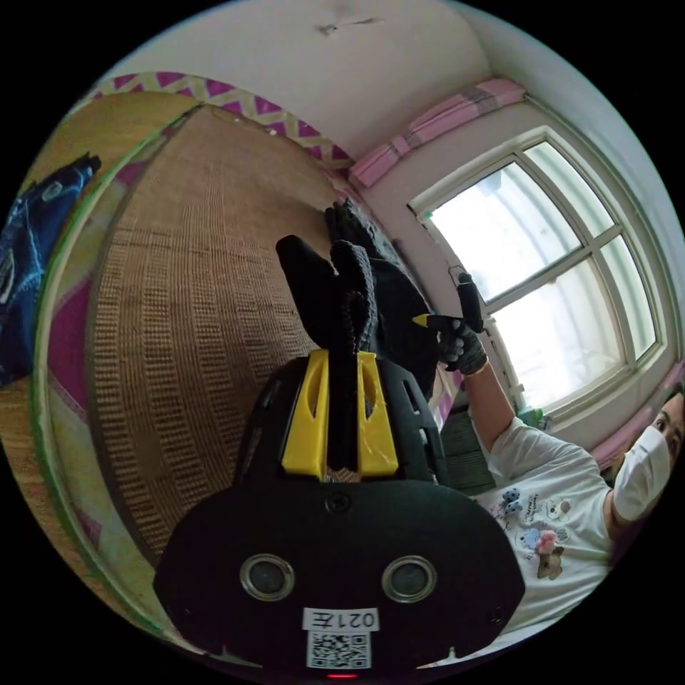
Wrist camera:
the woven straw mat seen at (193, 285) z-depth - 0.254 m
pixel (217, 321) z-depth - 0.271 m
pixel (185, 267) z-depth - 0.253 m
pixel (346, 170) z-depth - 1.703 m
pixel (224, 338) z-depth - 0.269 m
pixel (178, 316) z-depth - 0.225 m
